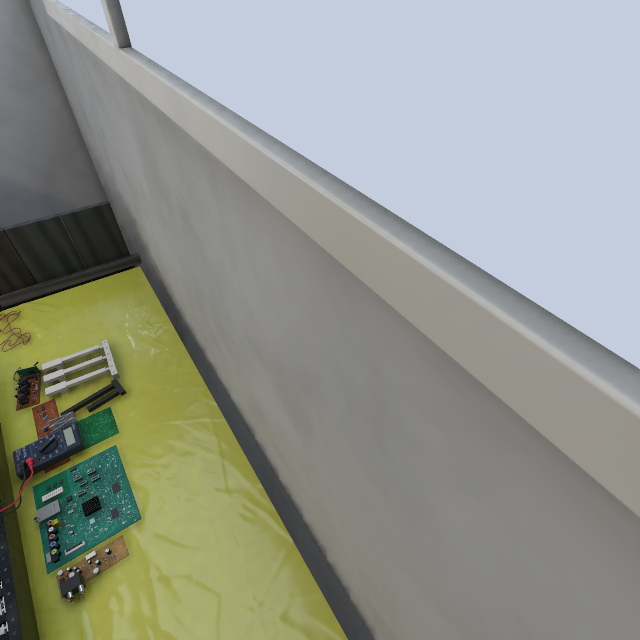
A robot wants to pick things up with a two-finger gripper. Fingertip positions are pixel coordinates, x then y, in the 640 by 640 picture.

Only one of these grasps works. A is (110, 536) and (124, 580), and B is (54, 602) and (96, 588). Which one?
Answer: B

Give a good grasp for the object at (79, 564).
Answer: [[73, 556], [82, 606]]

